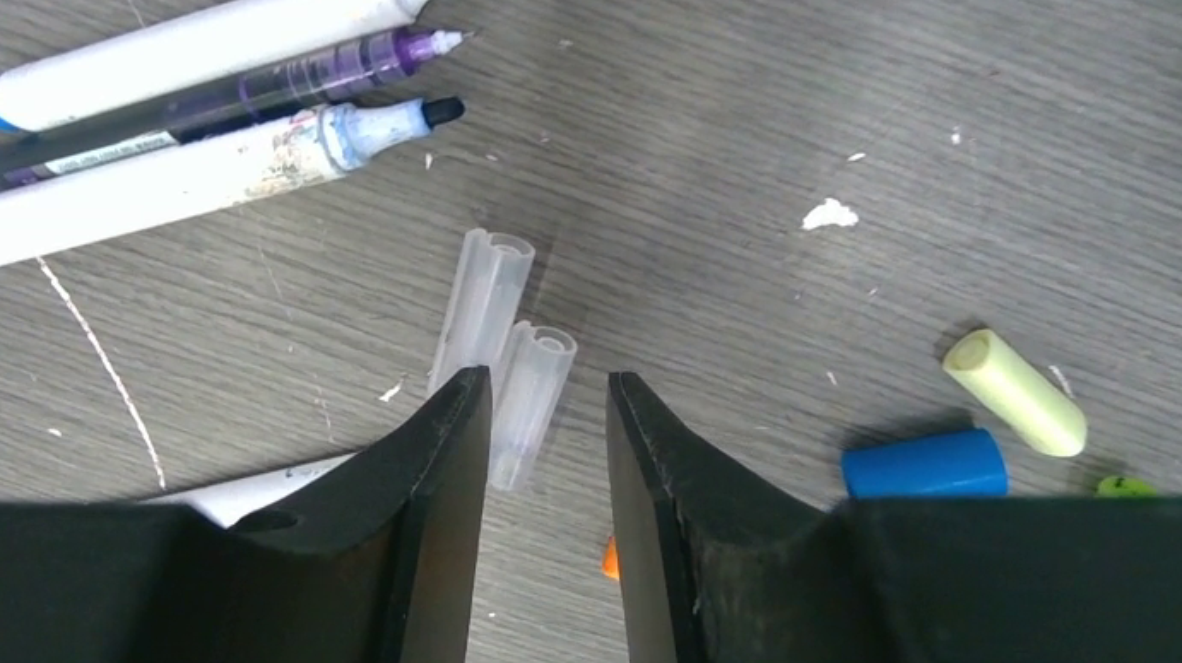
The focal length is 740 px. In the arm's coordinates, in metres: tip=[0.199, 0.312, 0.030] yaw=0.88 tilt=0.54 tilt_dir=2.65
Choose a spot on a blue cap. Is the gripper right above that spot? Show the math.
Blue cap: pixel (938, 465)
Going straight down, the gripper lands at: (551, 362)
Offset right in the image ≈ 0.084 m
Offset up in the image ≈ -0.018 m
Image right, in the arm's axes = (cos(yaw), sin(yaw)) = (cos(0.88), sin(0.88)) = (0.637, 0.771)
Image up, in the arm's axes = (-sin(yaw), cos(yaw)) = (-0.771, 0.637)
Move = offset right × image right + offset up × image up = 0.084 × (0.637, 0.771) + (-0.018) × (-0.771, 0.637) = (0.067, 0.053) m
Target = tip + move = (0.199, 0.312) + (0.067, 0.053) = (0.266, 0.365) m
Distance to move = √(0.067² + 0.053²) = 0.085 m
Lined up (within 0.02 m)? 0.085 ≥ 0.02, so no
